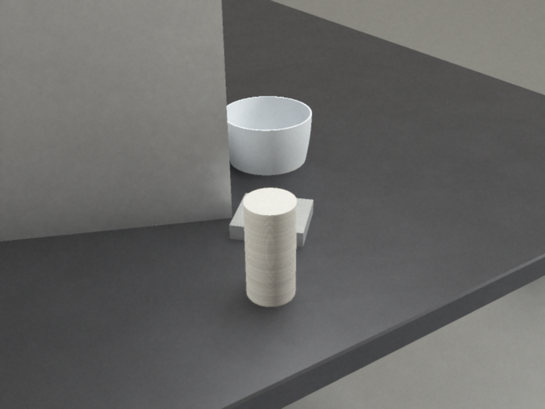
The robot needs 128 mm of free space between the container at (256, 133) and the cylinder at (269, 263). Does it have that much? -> Yes
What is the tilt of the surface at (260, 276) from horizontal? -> ~90°
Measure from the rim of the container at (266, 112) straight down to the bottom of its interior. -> ~52 mm
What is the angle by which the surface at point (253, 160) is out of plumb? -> ~8°
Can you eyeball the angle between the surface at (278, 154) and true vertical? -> ~6°
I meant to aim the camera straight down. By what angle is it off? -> ~59°
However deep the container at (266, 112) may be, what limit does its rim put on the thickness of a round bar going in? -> ~104 mm
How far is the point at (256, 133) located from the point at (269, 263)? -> ~229 mm
